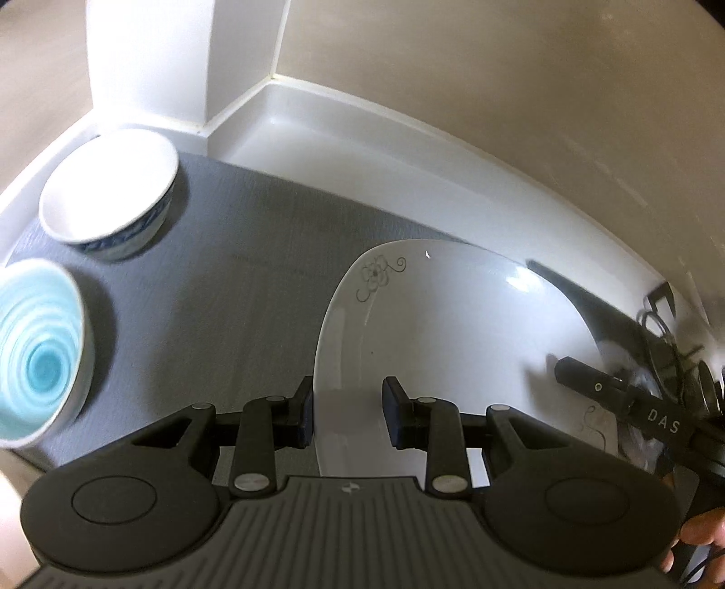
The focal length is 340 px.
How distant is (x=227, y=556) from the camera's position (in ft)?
0.127

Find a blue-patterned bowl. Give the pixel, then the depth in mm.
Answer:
(108,190), 200 mm

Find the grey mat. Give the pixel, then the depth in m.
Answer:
(235, 290), 0.238 m

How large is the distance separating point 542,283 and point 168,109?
341 millimetres

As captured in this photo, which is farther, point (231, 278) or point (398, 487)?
point (231, 278)

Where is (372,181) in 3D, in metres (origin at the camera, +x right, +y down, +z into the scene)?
(0.021, -0.131, 0.347)

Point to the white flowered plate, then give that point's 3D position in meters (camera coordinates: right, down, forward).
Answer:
[453,326], at (0.061, 0.014, 0.199)

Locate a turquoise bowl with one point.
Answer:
[36, 349]

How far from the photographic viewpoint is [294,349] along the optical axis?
23.0cm

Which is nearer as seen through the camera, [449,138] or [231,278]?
[231,278]

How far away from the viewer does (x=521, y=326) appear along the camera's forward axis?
0.690 ft

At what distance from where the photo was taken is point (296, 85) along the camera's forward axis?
0.327 meters

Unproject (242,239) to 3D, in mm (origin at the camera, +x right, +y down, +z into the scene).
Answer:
(-90, -51, 259)

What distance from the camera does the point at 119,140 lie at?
202 mm

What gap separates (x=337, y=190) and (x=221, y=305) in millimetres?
169

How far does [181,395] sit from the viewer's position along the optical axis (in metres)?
0.191

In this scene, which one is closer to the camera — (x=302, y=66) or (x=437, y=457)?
(x=437, y=457)

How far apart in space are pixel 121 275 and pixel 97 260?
0.097ft

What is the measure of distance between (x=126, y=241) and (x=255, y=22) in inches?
8.86

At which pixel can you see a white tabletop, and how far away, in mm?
(316, 132), 366 mm

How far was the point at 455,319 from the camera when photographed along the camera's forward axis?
20.1cm

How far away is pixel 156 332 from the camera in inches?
8.07
